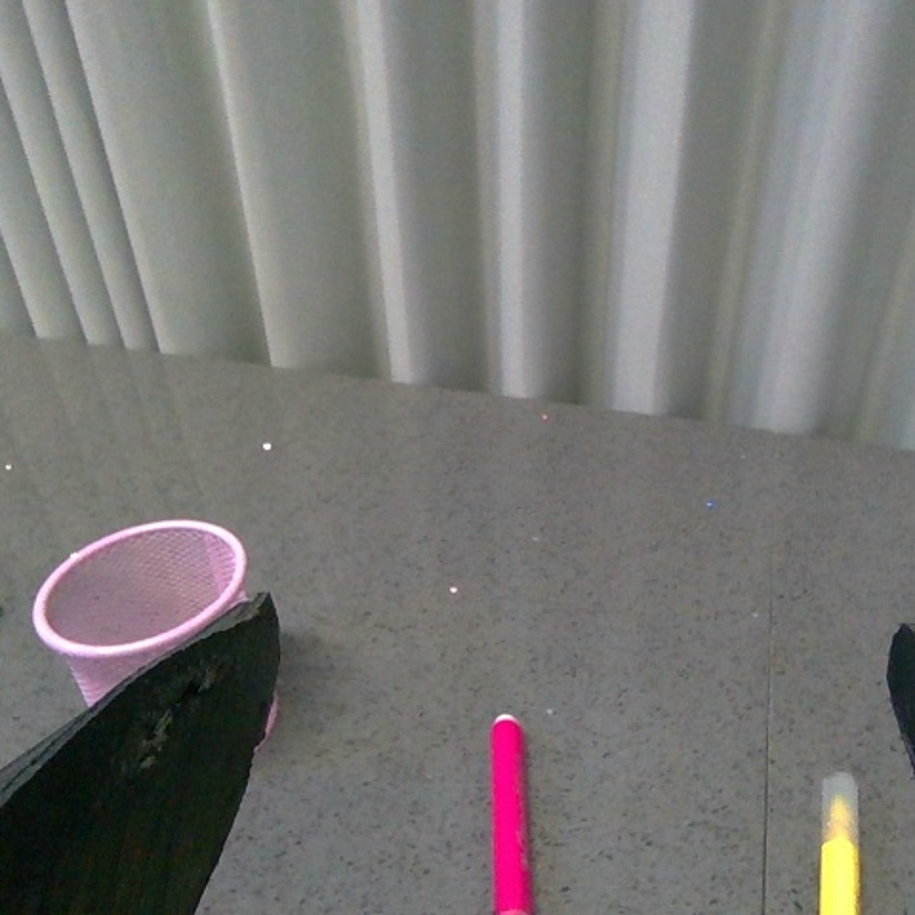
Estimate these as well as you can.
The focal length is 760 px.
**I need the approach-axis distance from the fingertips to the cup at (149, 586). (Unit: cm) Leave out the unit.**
22.6

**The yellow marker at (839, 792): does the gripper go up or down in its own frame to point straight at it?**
down

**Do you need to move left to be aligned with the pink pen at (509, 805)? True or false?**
true

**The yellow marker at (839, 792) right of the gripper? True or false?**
true

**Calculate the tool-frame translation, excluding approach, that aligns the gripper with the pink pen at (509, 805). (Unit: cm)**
1.5 left, 23.5 down

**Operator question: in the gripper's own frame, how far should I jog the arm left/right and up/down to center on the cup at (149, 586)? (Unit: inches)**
7.9 left, 6.9 down

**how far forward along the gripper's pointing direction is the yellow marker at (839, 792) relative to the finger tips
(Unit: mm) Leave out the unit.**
153

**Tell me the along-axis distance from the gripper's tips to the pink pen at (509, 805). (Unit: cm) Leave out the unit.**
14.4

